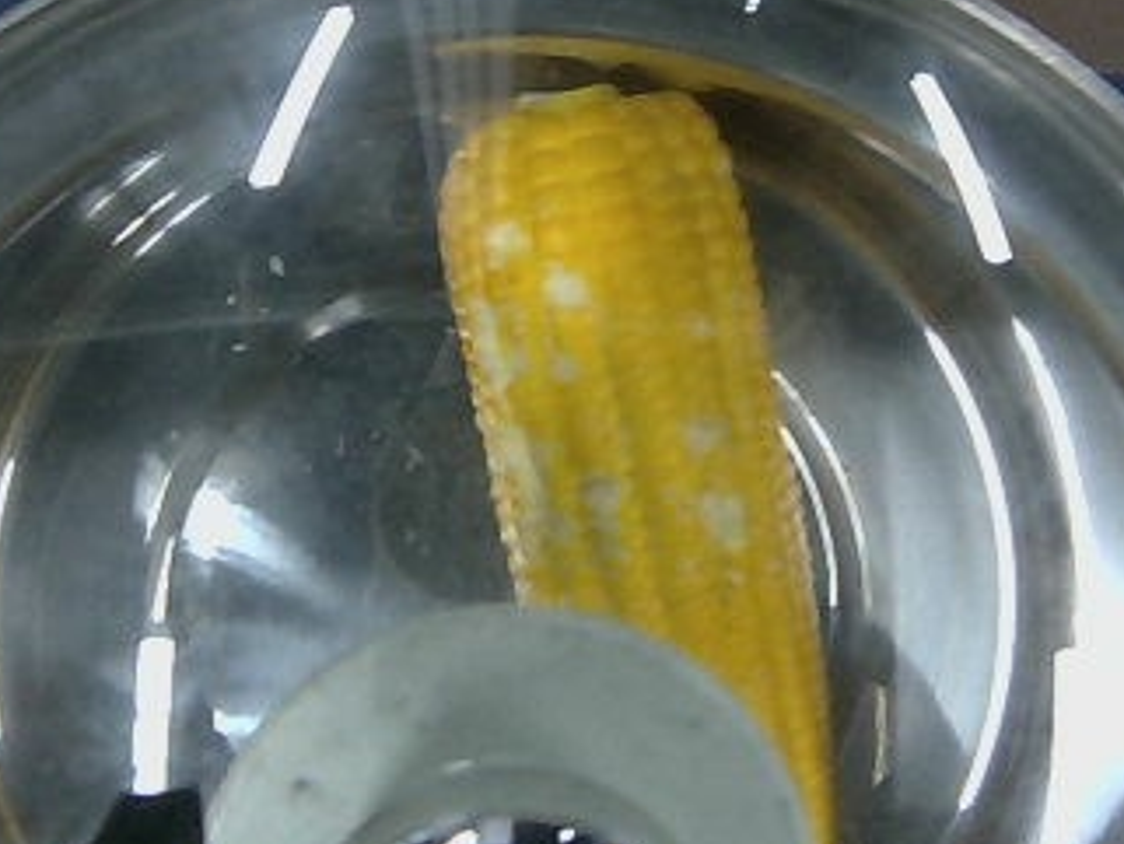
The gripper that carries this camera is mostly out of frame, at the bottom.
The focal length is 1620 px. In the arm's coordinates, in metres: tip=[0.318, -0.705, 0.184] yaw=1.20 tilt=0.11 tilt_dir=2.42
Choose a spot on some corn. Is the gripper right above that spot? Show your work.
Corn: at (621, 330)
Spot straight below the gripper: (681, 777)
Gap right in the picture ≈ -0.001 m
Gap up in the picture ≈ 0.044 m
Picture right, in the arm's axes = (cos(yaw), sin(yaw)) = (cos(1.20), sin(1.20)) = (0.362, 0.932)
Picture up, in the arm's axes = (-sin(yaw), cos(yaw)) = (-0.932, 0.362)
Move = gap right × picture right + gap up × picture up = -0.001 × (0.362, 0.932) + 0.044 × (-0.932, 0.362) = (-0.041, 0.015) m
Target = tip + move = (0.318, -0.705) + (-0.041, 0.015) = (0.277, -0.690) m
Length of the move = √((-0.041)² + 0.015²) = 0.044 m
Lined up (within 0.02 m)? 0.044 ≥ 0.02, so no
